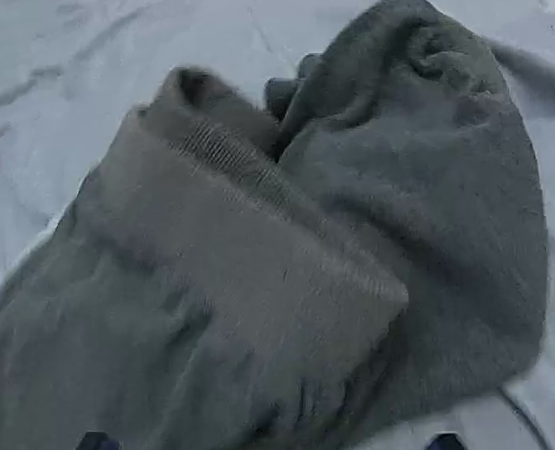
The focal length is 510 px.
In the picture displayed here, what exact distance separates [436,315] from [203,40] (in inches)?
12.20

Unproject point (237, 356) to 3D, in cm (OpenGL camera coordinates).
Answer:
(-1.4, -4.4, -16.8)

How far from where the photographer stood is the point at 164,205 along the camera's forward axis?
19.6 centimetres

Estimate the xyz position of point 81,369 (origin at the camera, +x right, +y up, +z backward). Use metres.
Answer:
(-0.083, -0.059, -0.198)

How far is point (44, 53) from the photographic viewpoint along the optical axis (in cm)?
56.9

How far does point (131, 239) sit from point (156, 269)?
1.9cm

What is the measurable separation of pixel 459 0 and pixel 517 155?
0.144 m

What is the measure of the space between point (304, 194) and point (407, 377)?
0.246ft

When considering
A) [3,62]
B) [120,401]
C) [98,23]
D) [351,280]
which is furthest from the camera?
[3,62]

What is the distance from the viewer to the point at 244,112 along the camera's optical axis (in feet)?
0.693

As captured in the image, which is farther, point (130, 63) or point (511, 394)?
point (130, 63)

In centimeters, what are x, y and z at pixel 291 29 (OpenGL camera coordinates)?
(1.0, 13.8, -34.0)

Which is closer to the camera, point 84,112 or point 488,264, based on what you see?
point 488,264

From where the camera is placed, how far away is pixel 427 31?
0.616 ft

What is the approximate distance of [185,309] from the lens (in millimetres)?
179

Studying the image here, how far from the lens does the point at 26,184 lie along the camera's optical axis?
1.509 ft

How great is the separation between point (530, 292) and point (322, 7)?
0.820ft

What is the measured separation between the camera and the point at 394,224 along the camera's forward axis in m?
0.168

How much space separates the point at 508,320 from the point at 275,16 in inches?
11.15

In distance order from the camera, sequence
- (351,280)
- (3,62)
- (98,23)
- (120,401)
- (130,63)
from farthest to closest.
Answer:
1. (3,62)
2. (98,23)
3. (130,63)
4. (120,401)
5. (351,280)

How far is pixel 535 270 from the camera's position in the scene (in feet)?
0.543

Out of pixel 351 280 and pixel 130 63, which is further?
pixel 130 63

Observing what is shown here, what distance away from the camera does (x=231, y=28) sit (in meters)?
0.381
